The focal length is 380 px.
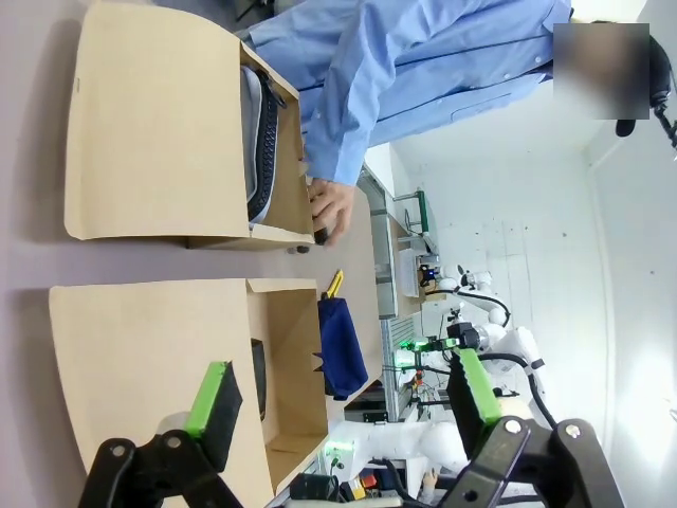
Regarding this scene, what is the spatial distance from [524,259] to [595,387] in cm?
138.1

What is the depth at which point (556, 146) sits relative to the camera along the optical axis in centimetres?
293.7

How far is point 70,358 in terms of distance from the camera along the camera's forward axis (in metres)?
0.210

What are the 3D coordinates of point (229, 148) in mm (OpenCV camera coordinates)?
(-111, -112, 367)

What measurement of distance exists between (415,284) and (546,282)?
1.451 metres

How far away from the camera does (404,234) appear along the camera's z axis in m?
2.202

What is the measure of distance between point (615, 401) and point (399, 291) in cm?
242.6

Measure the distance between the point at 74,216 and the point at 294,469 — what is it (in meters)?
0.369

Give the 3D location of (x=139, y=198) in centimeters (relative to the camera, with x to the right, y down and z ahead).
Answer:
(-16.2, -5.0, 28.1)

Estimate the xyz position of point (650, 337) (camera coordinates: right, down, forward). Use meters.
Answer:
(2.419, 0.600, 2.233)

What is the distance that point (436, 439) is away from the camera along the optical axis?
3.039 feet

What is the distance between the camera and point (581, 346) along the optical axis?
2.883 meters

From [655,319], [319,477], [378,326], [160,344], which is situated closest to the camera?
[160,344]

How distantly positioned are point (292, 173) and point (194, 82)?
252 millimetres

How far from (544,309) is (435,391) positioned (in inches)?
47.60

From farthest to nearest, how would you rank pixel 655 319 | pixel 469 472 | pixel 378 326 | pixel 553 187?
pixel 553 187 → pixel 655 319 → pixel 378 326 → pixel 469 472

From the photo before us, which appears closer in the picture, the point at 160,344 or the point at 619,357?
the point at 160,344

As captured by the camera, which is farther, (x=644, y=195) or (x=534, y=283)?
(x=534, y=283)

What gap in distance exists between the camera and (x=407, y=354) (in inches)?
94.74

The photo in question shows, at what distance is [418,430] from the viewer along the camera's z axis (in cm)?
98.7

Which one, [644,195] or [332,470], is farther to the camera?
[644,195]

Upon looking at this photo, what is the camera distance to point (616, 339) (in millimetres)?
2697

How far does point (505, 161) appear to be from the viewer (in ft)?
10.554
